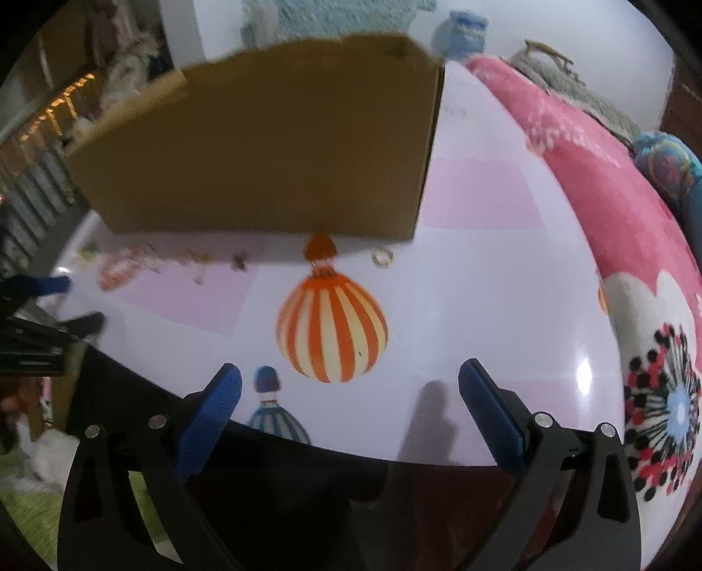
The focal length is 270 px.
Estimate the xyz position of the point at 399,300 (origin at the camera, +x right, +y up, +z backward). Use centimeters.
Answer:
(2.9, -0.5, -15.0)

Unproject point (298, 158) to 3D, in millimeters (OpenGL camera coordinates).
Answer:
(-25, 66, -123)

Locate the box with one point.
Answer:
(272, 145)

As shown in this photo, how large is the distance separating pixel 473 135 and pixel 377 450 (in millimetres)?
306

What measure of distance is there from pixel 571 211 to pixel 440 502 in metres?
0.236

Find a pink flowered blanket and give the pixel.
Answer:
[614, 229]

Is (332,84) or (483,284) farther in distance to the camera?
(483,284)

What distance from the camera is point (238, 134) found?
0.358 feet

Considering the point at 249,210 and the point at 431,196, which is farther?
the point at 431,196

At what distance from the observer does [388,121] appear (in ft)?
0.329

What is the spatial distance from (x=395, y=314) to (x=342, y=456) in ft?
0.259

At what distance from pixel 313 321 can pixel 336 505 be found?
97mm

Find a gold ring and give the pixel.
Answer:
(383, 257)

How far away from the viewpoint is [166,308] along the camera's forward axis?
15.4 centimetres

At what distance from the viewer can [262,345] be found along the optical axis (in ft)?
0.460

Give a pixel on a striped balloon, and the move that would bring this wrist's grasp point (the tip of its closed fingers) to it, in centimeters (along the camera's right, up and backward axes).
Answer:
[332,334], offset (-0.9, 1.3, -1.2)

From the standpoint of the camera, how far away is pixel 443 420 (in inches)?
4.48

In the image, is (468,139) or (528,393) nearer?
(528,393)

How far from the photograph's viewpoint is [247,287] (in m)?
0.160

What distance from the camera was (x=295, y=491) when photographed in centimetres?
10.1

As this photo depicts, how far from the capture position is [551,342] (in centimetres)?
11.9
